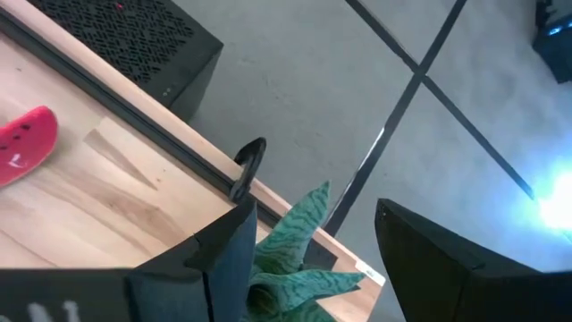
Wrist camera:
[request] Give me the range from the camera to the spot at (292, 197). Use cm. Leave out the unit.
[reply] 138.5
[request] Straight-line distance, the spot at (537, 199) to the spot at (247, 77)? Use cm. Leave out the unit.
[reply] 242.6
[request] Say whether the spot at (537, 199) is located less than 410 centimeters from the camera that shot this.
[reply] yes
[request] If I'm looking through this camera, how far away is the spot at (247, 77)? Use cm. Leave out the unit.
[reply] 135.8
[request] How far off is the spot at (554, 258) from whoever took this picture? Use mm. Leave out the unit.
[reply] 2244
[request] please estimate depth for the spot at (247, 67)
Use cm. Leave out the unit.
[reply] 136.5
